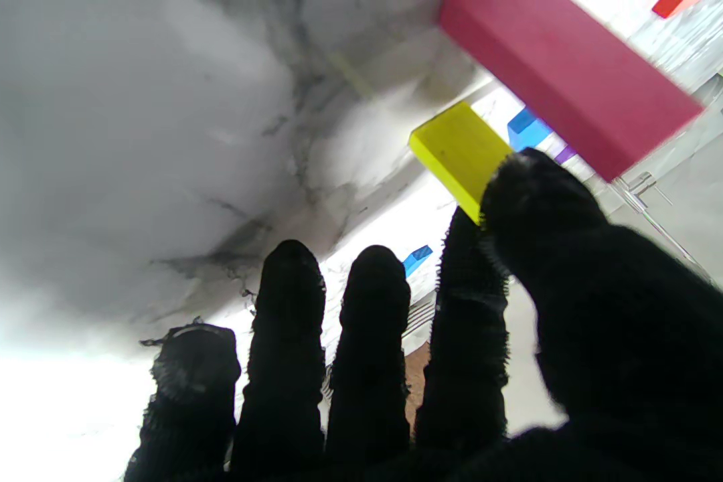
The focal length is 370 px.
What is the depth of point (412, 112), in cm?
9.4
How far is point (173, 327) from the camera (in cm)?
11.0
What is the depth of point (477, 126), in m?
0.101
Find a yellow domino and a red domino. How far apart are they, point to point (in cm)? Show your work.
Yellow domino: pixel (458, 148), depth: about 9.9 cm
Red domino: pixel (589, 86), depth: about 5.9 cm
Difference across the image: about 1.0 cm
Depth difference = 9.9 - 5.9 = 4.0 cm
Straight-line distance = sqrt(difference across the image^2 + depth difference^2) = sqrt(1.0^2 + 4.0^2) = 4.1 cm
